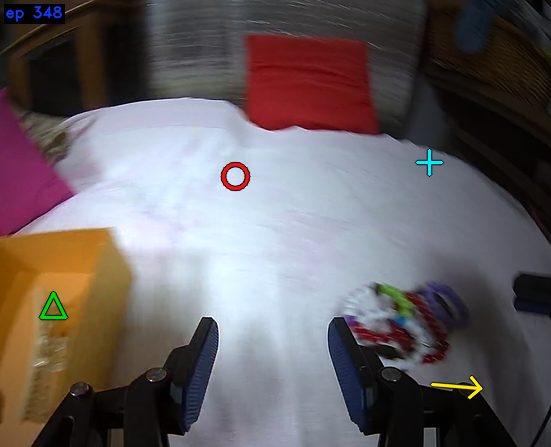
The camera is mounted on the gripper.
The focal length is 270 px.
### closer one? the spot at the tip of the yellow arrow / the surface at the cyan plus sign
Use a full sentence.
When the spot at the tip of the yellow arrow and the surface at the cyan plus sign are compared by distance to the camera, the closer is the spot at the tip of the yellow arrow.

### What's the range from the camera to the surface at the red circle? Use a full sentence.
Seen from the camera, the surface at the red circle lies at a depth of 40.8 centimeters.

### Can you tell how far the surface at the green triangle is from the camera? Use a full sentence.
The surface at the green triangle lies at roughly 19.0 centimeters from the camera.

